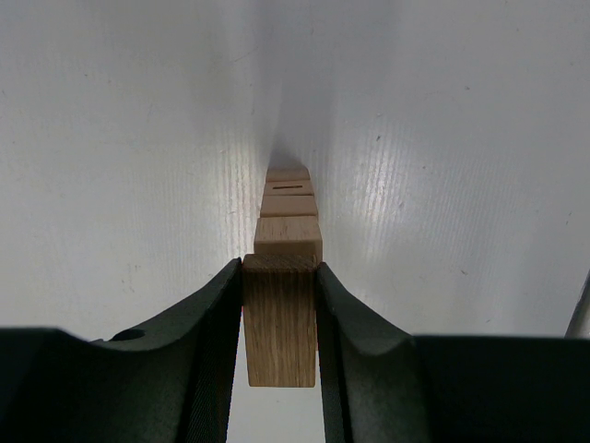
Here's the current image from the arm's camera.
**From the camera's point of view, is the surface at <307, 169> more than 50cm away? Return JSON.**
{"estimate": false}

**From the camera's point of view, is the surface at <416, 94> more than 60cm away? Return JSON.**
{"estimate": false}

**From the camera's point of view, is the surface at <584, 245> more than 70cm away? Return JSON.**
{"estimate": false}

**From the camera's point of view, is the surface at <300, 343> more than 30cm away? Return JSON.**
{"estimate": false}

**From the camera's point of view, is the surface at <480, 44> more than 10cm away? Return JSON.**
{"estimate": true}

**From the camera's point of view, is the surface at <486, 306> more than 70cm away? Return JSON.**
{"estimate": false}

